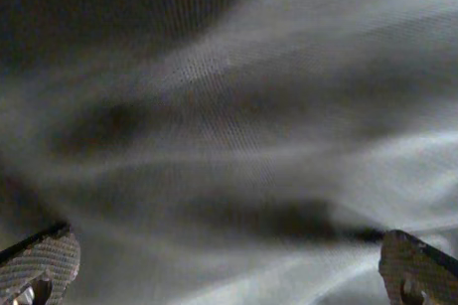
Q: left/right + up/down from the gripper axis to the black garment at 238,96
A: Go 4 mm right and 38 mm up.
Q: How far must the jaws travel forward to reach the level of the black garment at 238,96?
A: 20 mm from the fingertips.
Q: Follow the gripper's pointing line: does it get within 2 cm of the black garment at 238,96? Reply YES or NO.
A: NO
